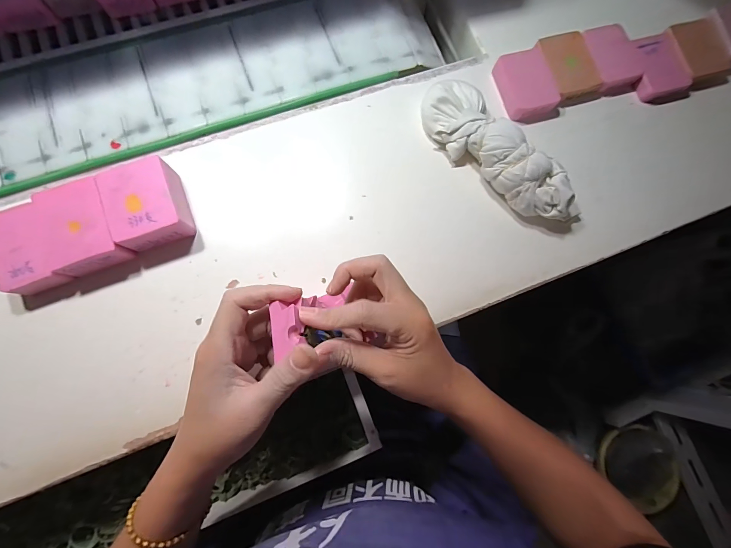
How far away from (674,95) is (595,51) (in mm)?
107

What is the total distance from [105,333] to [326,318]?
0.22 m

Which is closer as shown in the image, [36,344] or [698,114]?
[36,344]

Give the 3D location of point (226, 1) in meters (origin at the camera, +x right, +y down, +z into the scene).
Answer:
(-0.154, -0.301, 0.353)

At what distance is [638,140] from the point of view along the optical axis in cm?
35.7

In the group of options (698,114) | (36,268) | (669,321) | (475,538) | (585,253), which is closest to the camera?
(475,538)

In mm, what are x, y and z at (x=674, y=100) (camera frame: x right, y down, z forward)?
(362, -203, 374)

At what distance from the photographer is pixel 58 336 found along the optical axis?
283mm

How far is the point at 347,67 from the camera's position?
0.34 meters

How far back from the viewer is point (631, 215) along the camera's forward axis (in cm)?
34.4

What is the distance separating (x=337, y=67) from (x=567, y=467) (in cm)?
42.9

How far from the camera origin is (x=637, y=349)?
85.2 centimetres

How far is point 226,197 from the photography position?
319 millimetres

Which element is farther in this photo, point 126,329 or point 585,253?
point 585,253

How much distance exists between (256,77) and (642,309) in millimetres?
1012

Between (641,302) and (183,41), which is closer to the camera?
(183,41)

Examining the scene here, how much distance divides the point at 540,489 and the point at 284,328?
25.1 centimetres

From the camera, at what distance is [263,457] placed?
1.119 ft

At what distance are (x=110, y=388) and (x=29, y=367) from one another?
0.07 metres

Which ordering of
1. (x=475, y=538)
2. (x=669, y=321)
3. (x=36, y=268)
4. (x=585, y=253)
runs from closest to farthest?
(x=475, y=538) < (x=36, y=268) < (x=585, y=253) < (x=669, y=321)

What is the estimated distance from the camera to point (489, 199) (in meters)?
0.34

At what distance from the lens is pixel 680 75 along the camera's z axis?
359 millimetres

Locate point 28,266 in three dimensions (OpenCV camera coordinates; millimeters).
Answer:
(-279, -6, 265)
